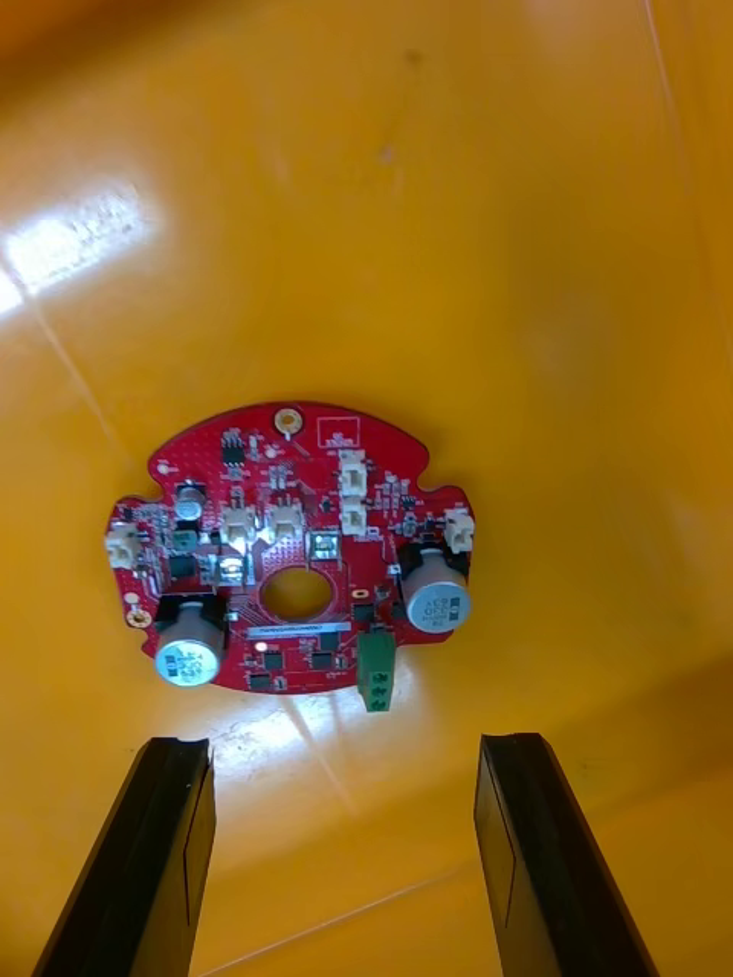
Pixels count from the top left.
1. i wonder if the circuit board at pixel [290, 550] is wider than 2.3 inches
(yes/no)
yes
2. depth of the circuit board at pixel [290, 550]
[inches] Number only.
6.0
